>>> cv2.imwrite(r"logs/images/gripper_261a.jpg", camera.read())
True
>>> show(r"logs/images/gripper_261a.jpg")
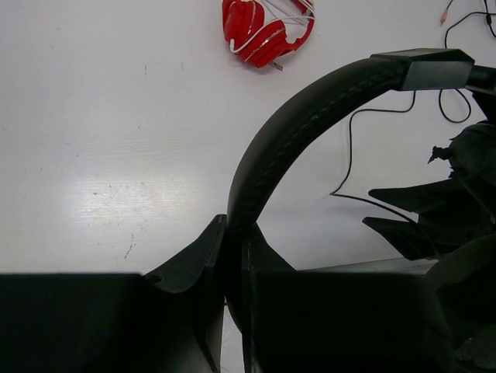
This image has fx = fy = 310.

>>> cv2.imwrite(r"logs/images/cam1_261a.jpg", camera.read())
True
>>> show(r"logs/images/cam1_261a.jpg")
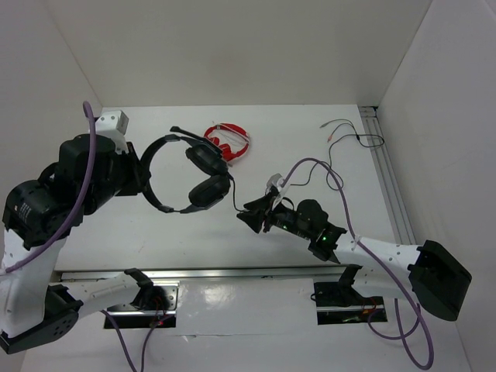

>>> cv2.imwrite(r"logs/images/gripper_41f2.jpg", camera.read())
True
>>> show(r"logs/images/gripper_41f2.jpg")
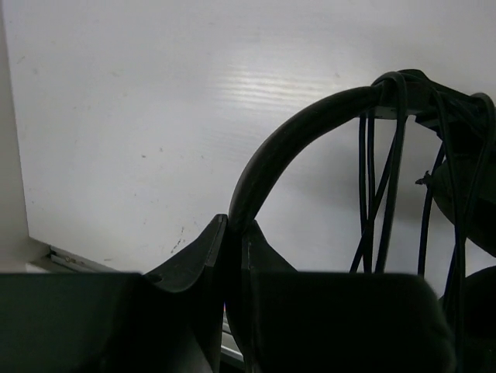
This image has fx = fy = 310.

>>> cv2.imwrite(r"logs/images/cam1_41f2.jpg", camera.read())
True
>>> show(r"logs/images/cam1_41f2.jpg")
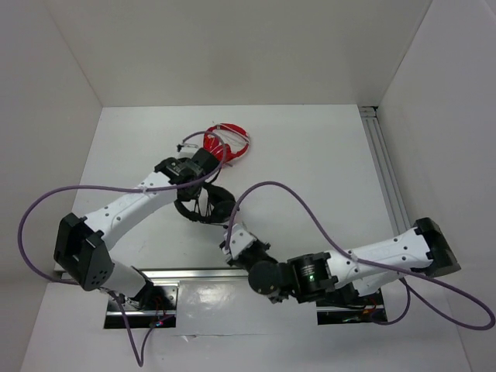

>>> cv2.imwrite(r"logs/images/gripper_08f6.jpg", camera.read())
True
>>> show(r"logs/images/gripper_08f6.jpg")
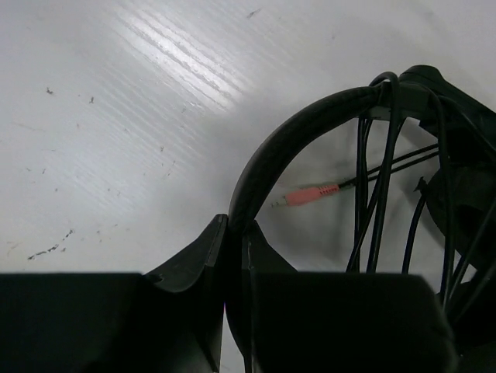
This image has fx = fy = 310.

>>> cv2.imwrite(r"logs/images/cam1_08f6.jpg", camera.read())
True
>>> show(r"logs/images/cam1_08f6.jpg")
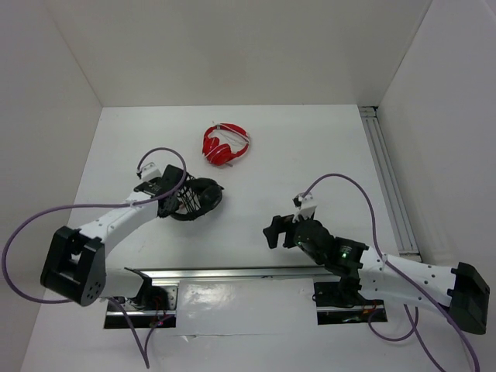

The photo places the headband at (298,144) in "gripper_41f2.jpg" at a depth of 4.8 inches.
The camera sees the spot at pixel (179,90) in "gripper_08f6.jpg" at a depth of 7.4 inches.
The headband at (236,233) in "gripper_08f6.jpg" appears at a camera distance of 4.7 inches.
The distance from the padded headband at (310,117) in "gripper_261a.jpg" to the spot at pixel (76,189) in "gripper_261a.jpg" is 19.4 inches.
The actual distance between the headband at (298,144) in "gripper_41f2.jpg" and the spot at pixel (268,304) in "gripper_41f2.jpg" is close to 3.8 inches.
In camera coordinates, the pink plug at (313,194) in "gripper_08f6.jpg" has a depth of 8.0 inches.
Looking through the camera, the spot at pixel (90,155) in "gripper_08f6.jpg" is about 7.7 inches away.
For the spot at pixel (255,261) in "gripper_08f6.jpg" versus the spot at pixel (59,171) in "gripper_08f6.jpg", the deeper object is the spot at pixel (59,171) in "gripper_08f6.jpg".
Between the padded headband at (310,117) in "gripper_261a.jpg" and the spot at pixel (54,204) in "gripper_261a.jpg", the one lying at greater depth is the spot at pixel (54,204) in "gripper_261a.jpg".
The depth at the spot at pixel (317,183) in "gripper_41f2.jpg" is 10.8 inches.
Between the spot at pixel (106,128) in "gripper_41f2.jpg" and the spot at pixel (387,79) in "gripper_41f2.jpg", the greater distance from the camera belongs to the spot at pixel (106,128) in "gripper_41f2.jpg".
